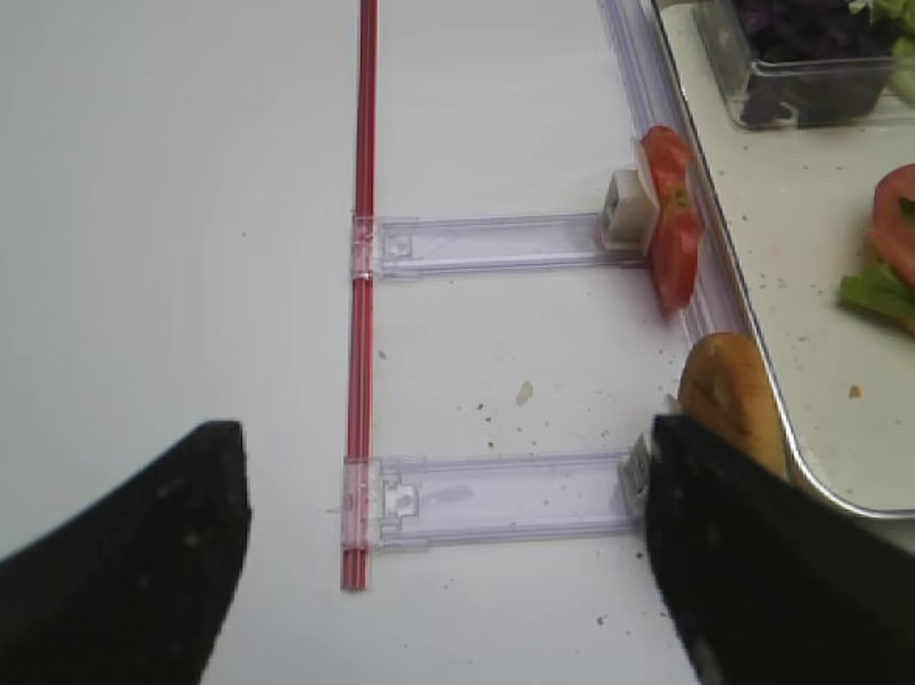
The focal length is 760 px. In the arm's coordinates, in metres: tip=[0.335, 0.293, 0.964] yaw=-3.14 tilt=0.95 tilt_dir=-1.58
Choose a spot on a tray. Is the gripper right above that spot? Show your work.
Tray: pixel (853, 378)
Going straight down, the gripper lands at: (437, 663)
Gap right in the image ≈ 0.194 m
Gap up in the image ≈ 0.118 m
Image right, in the arm's axes = (cos(yaw), sin(yaw)) = (cos(-3.14), sin(-3.14)) = (-1.000, -0.002)
Image up, in the arm's axes = (-sin(yaw), cos(yaw)) = (0.002, -1.000)
Move = gap right × image right + gap up × image up = 0.194 × (-1.000, -0.002) + 0.118 × (0.002, -1.000) = (-0.194, -0.118) m
New position = tip + move = (0.335, 0.293) + (-0.194, -0.118) = (0.141, 0.175) m
Length of the move = √((-0.194)² + (-0.118)²) = 0.227 m
Lined up (within 0.02 m)? 0.227 ≥ 0.02, so no
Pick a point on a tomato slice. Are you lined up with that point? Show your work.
Tomato slice: pixel (904, 244)
Going straight down, the gripper lands at: (437, 663)
Gap right in the image ≈ 0.221 m
Gap up in the image ≈ 0.173 m
Image right, in the arm's axes = (cos(yaw), sin(yaw)) = (cos(-3.14), sin(-3.14)) = (-1.000, -0.002)
Image up, in the arm's axes = (-sin(yaw), cos(yaw)) = (0.002, -1.000)
Move = gap right × image right + gap up × image up = 0.221 × (-1.000, -0.002) + 0.173 × (0.002, -1.000) = (-0.221, -0.173) m
New position = tip + move = (0.335, 0.293) + (-0.221, -0.173) = (0.114, 0.120) m
Length of the move = √((-0.221)² + (-0.173)²) = 0.281 m
Lined up (within 0.02 m)? 0.281 ≥ 0.02, so no
